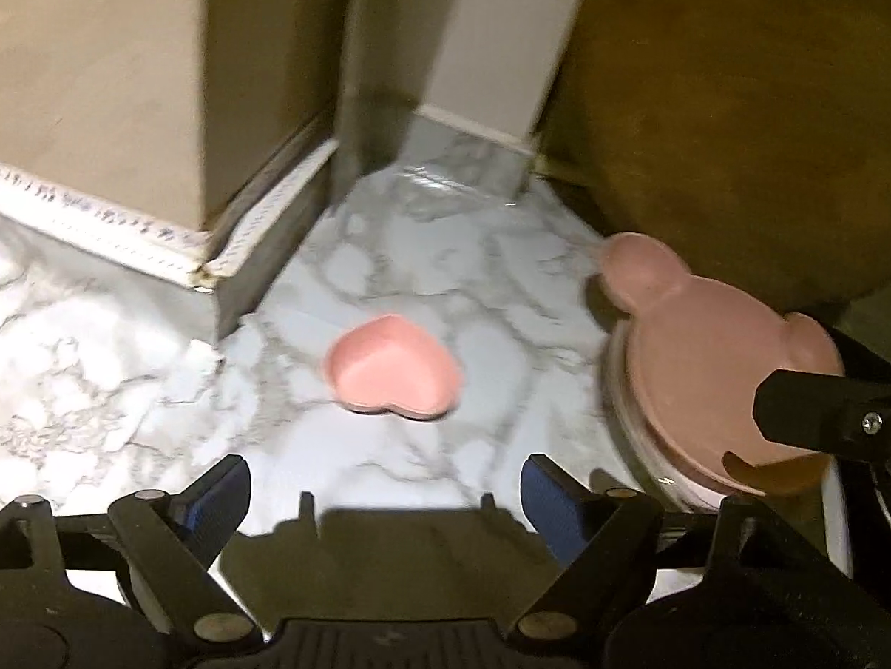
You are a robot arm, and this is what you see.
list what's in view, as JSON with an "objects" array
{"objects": ["pink heart-shaped dish", "pink plate with rounded ears", "marble-patterned surface", "large brown surface", "black gripper"]}

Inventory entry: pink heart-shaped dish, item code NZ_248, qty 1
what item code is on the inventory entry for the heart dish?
The item code is NZ_248.

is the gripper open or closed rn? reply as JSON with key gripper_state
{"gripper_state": "open"}

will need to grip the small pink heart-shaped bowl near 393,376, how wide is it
3.1 in

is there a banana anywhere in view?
no, no banana

